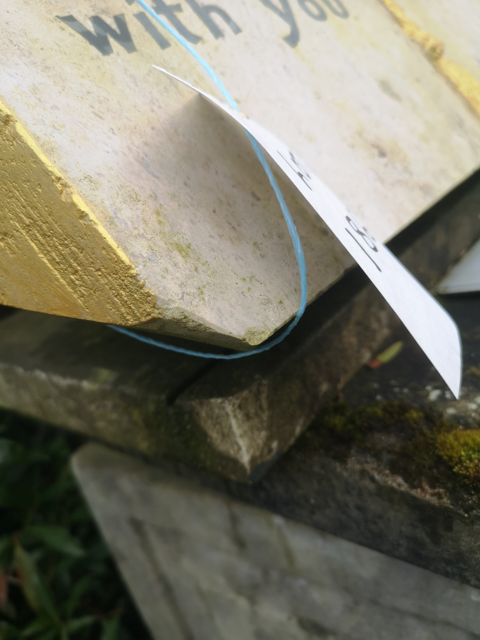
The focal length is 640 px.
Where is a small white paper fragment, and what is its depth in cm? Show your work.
Position in the image: (368, 255)
Endpoints: (153, 65), (460, 383)
Apparent span = √((460 - 153)² + (383 - 65)²) = 442 px
Real span ≈ 9.5 cm
Distance = focal length × real span / apparent span = 640 × 9.5 / 442 = 13.8 cm
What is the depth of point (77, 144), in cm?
12.6
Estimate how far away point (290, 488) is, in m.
0.189
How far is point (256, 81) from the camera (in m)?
0.167
